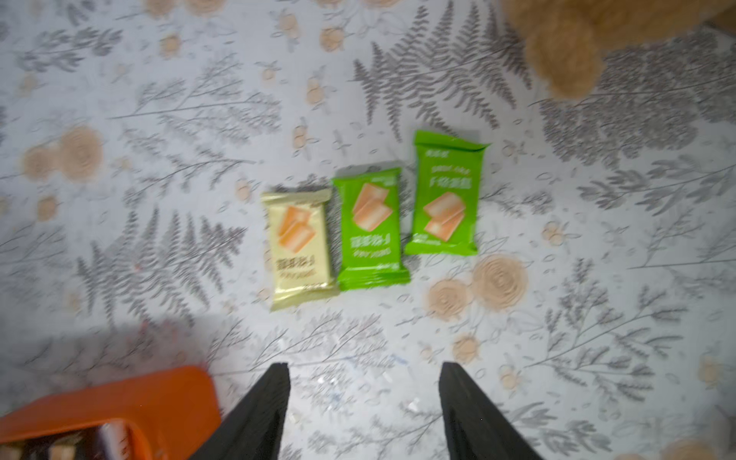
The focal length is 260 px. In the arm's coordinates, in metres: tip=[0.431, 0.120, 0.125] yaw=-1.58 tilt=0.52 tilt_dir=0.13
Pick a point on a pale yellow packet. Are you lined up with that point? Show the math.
Pale yellow packet: at (299, 247)
Spot straight below the gripper: (376, 306)
Gap right in the picture ≈ -0.058 m
Gap up in the picture ≈ 0.043 m
Picture right, in the arm's axes = (cos(yaw), sin(yaw)) = (cos(-1.58), sin(-1.58)) = (-0.009, -1.000)
Picture up, in the arm's axes = (-sin(yaw), cos(yaw)) = (1.000, -0.009)
Move = gap right × picture right + gap up × picture up = -0.058 × (-0.009, -1.000) + 0.043 × (1.000, -0.009) = (0.044, 0.058) m
New position = tip + move = (0.431, 0.120) + (0.044, 0.058) = (0.475, 0.178) m
Length of the move = √(0.044² + 0.058²) = 0.073 m
Lined up (within 0.02 m)? 0.073 ≥ 0.02, so no
